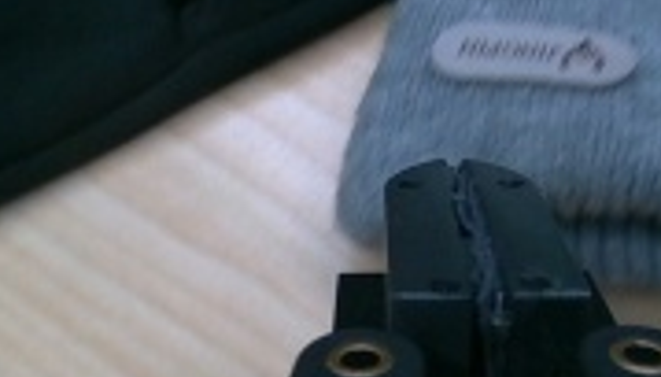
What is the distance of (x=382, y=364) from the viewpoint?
70 mm

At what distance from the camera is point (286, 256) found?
17.0 cm

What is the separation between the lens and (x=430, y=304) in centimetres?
7.7

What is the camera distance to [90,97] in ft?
0.62

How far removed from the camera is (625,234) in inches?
5.17

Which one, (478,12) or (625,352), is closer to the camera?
(625,352)

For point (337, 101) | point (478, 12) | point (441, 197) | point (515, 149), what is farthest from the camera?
point (337, 101)

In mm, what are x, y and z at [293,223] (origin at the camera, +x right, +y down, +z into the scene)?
(-7, 7, 174)

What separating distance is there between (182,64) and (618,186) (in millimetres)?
104

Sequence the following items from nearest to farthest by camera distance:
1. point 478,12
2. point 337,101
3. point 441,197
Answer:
point 441,197
point 478,12
point 337,101

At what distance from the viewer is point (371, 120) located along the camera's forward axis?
14.7 cm

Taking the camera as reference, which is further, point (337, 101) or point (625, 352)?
point (337, 101)

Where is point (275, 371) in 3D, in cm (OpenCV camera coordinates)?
(-1.0, 3.6, 15.9)

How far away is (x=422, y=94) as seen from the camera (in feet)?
0.48

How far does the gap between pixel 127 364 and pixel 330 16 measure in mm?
90

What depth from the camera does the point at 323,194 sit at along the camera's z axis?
0.580 feet

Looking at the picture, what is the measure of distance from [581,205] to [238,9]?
0.320 feet

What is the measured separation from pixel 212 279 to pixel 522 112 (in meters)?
0.07

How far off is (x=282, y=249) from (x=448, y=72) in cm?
5.3

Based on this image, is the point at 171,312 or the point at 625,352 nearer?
the point at 625,352

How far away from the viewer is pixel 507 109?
13.8 cm

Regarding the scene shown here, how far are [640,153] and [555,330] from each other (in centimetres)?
7.0

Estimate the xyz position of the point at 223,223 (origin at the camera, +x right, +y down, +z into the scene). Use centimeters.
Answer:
(-2.3, 0.7, 17.6)
